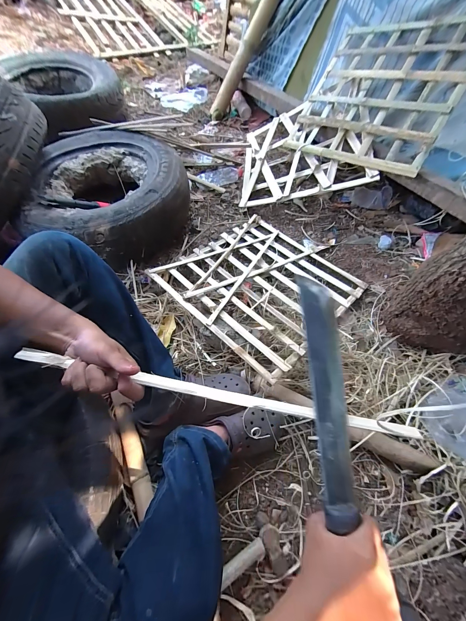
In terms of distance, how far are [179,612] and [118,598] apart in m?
0.070

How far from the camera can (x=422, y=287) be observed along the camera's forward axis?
613mm

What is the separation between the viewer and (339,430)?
0.930 ft

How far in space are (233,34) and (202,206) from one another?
2015 mm

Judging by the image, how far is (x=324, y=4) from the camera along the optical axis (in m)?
1.216

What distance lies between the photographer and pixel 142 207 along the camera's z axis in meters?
0.742

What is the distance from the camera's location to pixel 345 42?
1.112 metres

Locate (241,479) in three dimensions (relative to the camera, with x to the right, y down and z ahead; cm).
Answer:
(2.0, 39.0, 57.3)

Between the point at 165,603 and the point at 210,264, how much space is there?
2.427 feet

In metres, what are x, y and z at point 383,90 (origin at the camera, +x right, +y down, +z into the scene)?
(0.598, -0.874, 0.986)

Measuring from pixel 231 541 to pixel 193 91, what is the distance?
214.7cm

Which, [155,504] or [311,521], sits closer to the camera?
[311,521]

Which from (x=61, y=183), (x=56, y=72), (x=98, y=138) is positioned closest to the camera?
(x=61, y=183)

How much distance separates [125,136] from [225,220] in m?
0.512

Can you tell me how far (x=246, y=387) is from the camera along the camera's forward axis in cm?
60.8

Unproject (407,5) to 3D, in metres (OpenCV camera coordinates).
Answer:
(0.661, -1.155, 0.939)

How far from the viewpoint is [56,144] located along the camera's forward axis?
93.3 centimetres

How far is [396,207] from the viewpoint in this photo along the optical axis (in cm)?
101.7

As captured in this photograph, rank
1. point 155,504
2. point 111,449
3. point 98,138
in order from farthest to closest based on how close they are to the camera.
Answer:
point 98,138
point 111,449
point 155,504

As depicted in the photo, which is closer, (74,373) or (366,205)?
(74,373)

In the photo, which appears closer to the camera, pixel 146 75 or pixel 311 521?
pixel 311 521

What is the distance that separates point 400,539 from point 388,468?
4.84 inches

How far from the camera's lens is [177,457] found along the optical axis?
19.84 inches
